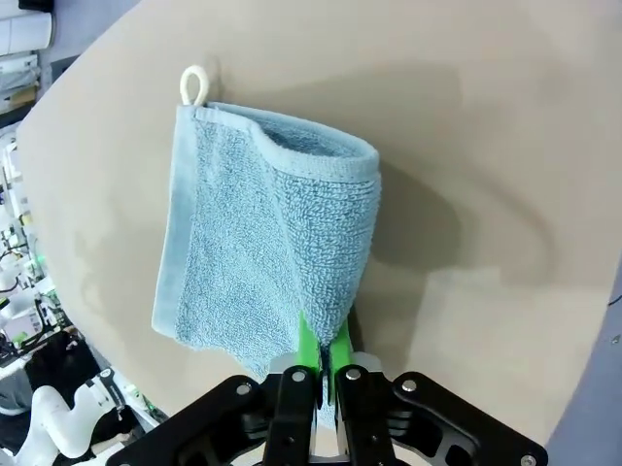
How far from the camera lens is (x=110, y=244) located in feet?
1.362

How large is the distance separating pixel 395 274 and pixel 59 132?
0.542 metres

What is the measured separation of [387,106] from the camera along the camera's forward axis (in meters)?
0.156

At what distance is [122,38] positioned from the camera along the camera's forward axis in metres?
0.261

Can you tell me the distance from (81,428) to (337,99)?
41.52 inches

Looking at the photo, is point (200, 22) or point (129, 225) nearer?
point (200, 22)

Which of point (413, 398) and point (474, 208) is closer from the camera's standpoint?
point (413, 398)

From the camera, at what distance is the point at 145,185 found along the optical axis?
1.009 ft

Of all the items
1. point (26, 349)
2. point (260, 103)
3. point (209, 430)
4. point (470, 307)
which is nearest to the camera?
point (209, 430)

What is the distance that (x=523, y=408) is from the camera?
16.2 centimetres

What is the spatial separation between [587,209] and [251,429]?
6.05 inches

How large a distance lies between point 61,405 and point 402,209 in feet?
3.627

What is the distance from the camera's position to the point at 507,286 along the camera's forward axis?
0.150 m

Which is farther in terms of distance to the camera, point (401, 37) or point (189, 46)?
point (189, 46)

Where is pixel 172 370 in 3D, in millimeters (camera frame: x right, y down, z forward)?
(-193, 182, 438)

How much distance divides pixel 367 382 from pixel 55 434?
3.466ft

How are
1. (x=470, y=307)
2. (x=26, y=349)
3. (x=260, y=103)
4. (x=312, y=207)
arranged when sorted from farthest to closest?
1. (x=26, y=349)
2. (x=260, y=103)
3. (x=470, y=307)
4. (x=312, y=207)

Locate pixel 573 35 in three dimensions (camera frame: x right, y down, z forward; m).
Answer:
(0.105, -0.082, 0.094)

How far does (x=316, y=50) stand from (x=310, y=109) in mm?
32

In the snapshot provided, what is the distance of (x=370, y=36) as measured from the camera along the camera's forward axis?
0.481ft

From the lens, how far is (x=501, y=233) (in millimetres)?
144

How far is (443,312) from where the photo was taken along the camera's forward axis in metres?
0.176

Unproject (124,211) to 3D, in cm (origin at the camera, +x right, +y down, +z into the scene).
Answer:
(-20.8, -3.1, 35.4)
